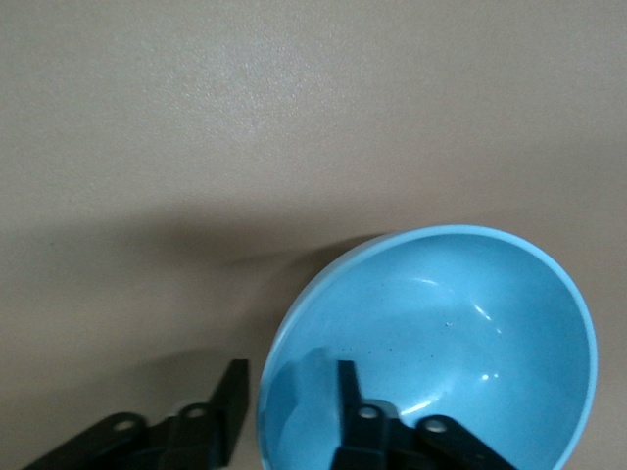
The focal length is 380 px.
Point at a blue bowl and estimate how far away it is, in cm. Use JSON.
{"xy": [460, 322], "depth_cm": 18.4}
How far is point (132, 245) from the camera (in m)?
0.158
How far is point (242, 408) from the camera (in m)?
0.151
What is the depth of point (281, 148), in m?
0.160
